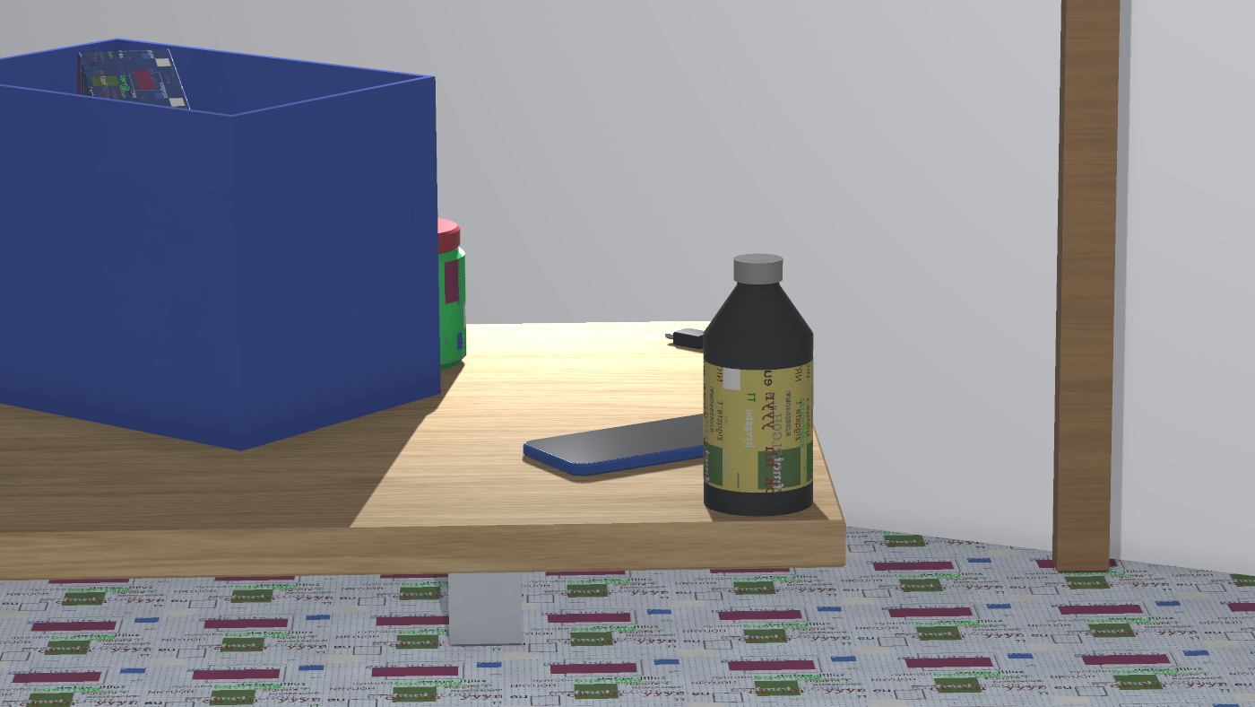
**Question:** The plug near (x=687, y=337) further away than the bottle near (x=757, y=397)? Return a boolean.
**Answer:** True

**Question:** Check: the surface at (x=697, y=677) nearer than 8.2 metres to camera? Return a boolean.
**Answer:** True

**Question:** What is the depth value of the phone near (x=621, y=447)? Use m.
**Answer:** About 2.70 metres.

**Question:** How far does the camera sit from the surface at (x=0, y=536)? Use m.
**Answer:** About 2.53 metres.

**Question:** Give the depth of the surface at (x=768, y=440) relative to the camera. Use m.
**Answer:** About 2.55 metres.

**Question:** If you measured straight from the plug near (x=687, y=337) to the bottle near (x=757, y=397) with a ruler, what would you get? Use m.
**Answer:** About 0.47 metres.

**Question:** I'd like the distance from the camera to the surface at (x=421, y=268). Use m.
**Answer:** About 2.85 metres.

